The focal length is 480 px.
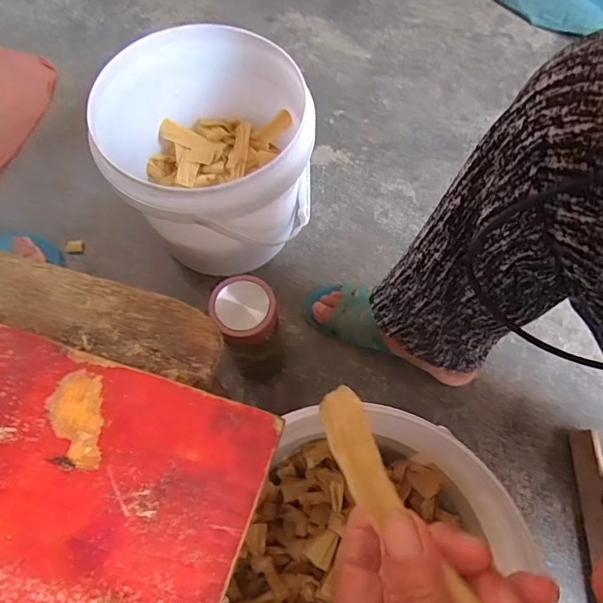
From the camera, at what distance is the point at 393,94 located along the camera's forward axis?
84.5cm

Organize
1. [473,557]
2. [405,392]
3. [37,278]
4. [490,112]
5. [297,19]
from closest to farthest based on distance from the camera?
[473,557]
[37,278]
[405,392]
[490,112]
[297,19]

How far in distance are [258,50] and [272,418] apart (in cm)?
53.5

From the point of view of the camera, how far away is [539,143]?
29.0 cm

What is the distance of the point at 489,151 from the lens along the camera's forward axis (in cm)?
33.9

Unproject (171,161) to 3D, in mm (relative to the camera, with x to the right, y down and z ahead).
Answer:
(-187, -202, 697)

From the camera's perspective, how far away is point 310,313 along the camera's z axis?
0.678 metres

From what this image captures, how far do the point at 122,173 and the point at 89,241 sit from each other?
0.261m

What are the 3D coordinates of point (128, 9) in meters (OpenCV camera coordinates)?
(-0.321, -0.542, 0.898)

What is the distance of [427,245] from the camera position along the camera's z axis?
0.444m

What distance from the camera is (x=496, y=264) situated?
388 millimetres

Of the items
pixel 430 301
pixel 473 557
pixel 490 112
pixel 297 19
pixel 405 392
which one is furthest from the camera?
pixel 297 19

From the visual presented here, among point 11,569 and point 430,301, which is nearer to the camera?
point 11,569

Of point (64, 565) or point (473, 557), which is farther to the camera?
point (473, 557)

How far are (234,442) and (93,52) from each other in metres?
0.915

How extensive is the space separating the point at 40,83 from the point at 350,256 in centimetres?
61.1

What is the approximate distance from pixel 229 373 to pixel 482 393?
337 mm

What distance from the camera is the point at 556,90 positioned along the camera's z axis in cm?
27.7

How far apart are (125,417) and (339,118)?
73.8 centimetres

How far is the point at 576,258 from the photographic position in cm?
32.1

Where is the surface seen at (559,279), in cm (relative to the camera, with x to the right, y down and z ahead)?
(19.1, -1.7, 35.8)

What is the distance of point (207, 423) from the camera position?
190mm

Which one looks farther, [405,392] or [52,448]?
[405,392]
